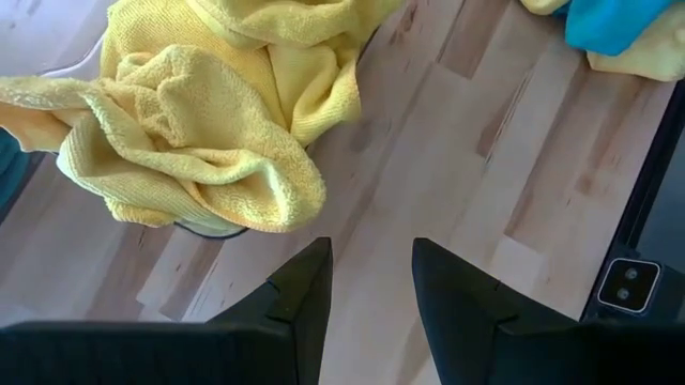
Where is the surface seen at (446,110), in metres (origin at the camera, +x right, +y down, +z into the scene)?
(0.096, -0.081, 0.327)

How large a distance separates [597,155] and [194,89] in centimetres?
35.4

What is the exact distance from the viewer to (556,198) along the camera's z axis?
0.32 m

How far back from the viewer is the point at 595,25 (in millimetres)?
285

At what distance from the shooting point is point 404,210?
1.032ft

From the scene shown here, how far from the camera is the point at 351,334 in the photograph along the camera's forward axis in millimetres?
300

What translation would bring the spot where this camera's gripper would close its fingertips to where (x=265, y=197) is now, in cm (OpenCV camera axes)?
(-5.5, -1.8, 8.8)

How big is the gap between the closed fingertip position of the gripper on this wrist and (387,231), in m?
0.20

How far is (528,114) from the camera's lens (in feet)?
1.08

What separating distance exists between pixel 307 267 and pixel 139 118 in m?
0.19

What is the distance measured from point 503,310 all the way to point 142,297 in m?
0.32

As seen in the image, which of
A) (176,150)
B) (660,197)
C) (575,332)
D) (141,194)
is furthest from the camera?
(660,197)

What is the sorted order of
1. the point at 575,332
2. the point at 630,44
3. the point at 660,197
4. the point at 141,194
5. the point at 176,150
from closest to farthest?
the point at 575,332
the point at 141,194
the point at 176,150
the point at 630,44
the point at 660,197

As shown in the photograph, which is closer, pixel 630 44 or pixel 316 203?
pixel 316 203

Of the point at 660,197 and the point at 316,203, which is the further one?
the point at 660,197

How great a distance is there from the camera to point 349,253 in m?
0.31

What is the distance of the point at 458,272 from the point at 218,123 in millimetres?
187

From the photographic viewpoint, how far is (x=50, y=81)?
0.18 metres

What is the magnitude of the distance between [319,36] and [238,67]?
0.183 ft

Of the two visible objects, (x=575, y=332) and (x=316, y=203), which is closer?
(x=575, y=332)

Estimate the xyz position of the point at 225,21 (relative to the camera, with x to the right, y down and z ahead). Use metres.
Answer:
(-0.067, -0.098, 0.193)

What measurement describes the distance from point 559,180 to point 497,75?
11.6 cm

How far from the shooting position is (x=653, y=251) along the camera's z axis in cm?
31.2

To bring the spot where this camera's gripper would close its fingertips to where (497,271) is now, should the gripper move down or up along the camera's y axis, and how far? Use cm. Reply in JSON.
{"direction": "down", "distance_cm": 4.9}

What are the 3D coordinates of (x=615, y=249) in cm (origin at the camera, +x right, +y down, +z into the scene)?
(24.8, 4.9, 31.4)

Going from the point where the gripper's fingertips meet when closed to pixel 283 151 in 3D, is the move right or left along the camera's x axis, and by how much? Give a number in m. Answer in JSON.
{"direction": "left", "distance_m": 0.048}

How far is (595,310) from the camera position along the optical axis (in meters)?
0.30
